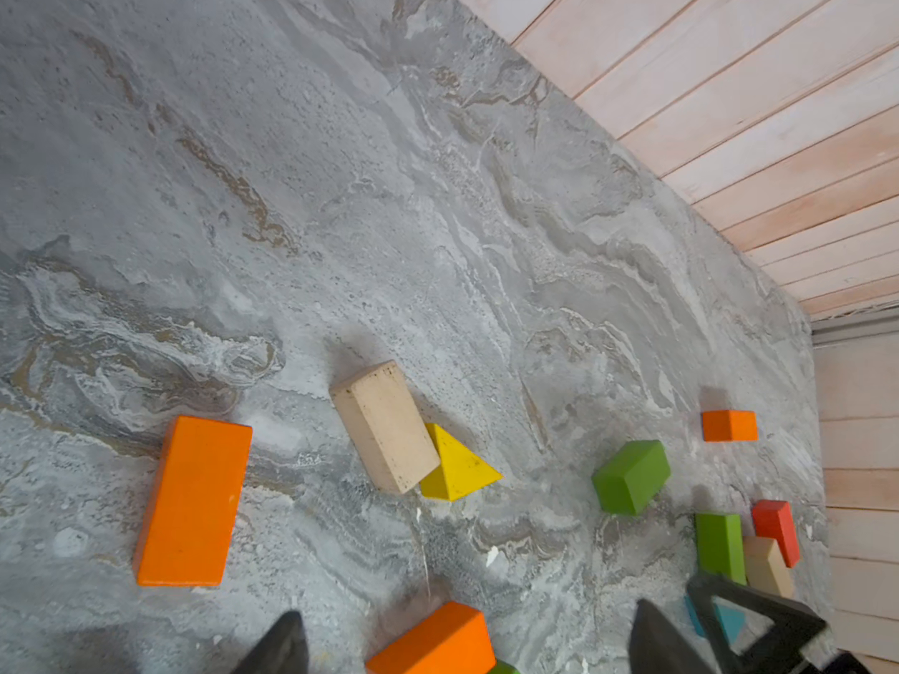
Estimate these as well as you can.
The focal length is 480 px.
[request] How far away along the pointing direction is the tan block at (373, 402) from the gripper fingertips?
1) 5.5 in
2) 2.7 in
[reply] 1
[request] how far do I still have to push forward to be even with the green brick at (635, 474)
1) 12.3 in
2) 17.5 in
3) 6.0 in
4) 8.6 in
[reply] 4
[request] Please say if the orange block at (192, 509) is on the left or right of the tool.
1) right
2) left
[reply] 2
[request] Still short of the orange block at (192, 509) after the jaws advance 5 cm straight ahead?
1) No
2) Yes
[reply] 2
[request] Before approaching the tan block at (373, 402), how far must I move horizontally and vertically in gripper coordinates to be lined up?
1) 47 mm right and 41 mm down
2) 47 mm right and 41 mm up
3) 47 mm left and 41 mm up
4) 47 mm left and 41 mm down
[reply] 4
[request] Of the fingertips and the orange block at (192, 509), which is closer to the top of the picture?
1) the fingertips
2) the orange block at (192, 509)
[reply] 2
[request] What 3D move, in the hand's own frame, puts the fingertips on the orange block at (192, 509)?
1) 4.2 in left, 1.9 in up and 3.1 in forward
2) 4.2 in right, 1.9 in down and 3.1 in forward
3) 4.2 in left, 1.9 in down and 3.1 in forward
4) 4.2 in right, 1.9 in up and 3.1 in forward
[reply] 3
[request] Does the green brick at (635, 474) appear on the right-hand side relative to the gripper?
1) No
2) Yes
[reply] 2
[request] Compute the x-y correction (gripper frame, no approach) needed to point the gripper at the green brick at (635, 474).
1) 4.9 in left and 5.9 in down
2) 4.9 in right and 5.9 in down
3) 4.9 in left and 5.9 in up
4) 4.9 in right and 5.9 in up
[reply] 2
